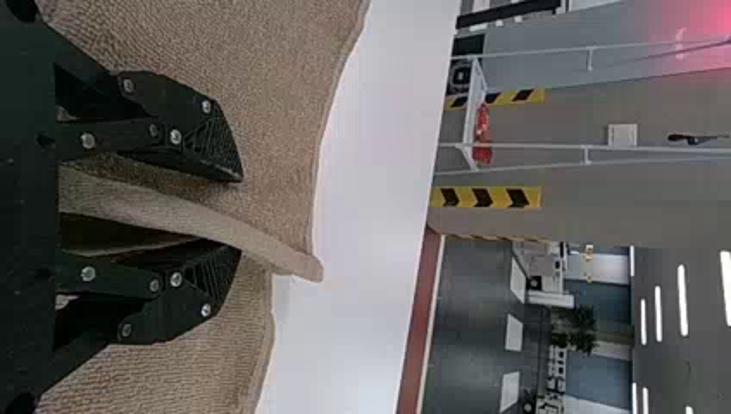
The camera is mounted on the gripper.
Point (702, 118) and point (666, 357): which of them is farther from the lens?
Point (666, 357)

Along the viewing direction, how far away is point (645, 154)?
~1.79 m

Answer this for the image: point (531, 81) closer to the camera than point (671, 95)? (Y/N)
N

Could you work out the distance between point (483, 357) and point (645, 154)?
~3.59 m

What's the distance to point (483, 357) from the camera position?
~4.66 m

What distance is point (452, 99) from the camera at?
~2.41 m

